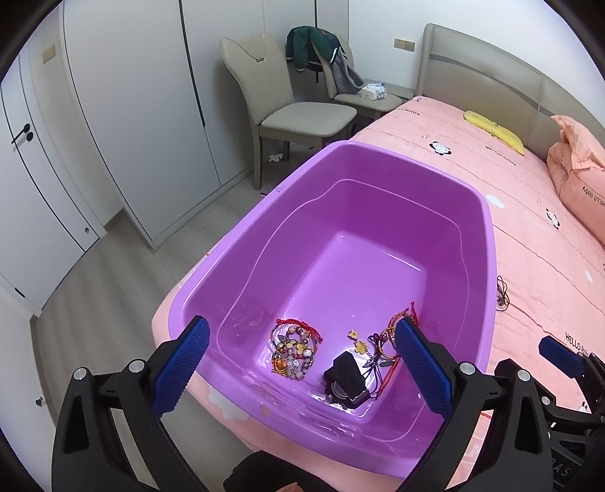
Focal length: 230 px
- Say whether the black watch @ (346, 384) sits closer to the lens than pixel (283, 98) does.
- yep
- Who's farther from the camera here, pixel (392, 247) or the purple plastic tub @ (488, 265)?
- pixel (392, 247)
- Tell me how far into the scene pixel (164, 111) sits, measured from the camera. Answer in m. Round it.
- approx. 0.73 meters
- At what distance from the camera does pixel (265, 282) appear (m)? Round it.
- approx. 0.28 meters
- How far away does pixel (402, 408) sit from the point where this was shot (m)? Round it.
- approx. 0.20 meters
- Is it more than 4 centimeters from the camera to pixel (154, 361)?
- yep
